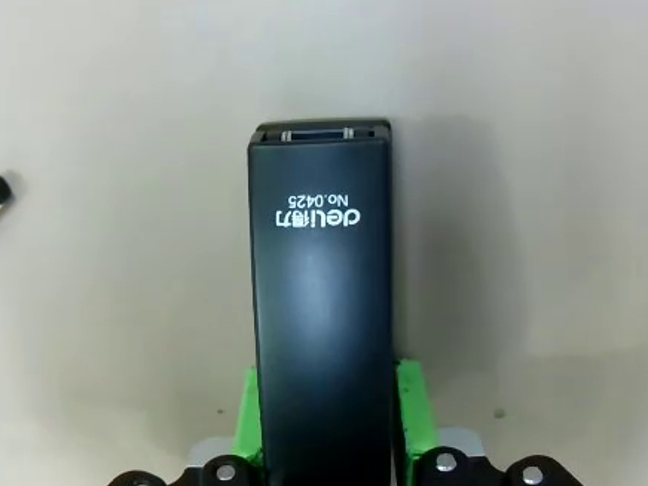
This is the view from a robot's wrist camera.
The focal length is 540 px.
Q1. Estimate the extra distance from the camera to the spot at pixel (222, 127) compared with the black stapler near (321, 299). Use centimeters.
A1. ~2.9 cm

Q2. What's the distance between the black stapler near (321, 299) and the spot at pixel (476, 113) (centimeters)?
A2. ~6.3 cm

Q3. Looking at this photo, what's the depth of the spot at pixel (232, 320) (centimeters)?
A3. ~15.3 cm

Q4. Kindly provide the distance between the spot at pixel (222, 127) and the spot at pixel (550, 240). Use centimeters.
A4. ~9.3 cm

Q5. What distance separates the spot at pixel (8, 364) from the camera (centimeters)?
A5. ~16.6 cm

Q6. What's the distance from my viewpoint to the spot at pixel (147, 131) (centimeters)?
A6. ~13.8 cm

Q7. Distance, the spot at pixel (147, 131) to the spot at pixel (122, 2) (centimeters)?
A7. ~3.6 cm

